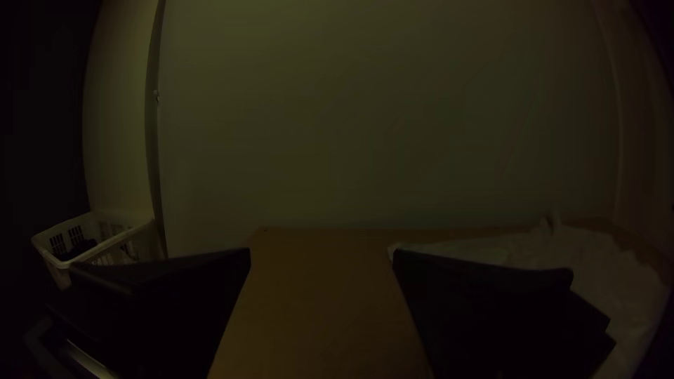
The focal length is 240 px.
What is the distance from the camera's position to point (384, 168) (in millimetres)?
552

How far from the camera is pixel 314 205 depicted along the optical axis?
0.590 metres

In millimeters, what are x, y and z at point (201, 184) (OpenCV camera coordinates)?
(-332, -22, 612)

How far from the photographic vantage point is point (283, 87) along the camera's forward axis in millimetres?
531

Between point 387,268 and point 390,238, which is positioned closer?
point 387,268

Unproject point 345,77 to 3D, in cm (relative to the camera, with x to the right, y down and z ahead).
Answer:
(5.3, -26.3, 51.1)

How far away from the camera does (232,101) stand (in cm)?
55.0

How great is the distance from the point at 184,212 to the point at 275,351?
572mm

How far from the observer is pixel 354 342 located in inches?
8.58

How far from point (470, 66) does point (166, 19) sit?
35.53 inches

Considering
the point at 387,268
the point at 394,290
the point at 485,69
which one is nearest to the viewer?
the point at 394,290

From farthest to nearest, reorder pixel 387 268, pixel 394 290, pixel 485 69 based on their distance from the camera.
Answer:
pixel 485 69
pixel 387 268
pixel 394 290

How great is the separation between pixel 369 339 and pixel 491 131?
569 mm

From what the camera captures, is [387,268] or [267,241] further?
[267,241]

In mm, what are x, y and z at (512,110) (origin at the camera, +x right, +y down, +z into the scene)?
(514, -221, 475)

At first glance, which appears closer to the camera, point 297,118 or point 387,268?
point 387,268

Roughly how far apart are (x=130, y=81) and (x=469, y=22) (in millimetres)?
1048

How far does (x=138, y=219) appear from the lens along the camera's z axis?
67.9 centimetres

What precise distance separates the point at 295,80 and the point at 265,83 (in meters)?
0.075

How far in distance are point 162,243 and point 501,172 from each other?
1.060 metres

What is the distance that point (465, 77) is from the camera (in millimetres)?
476

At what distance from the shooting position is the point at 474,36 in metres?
0.442

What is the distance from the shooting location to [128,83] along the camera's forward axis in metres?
0.564
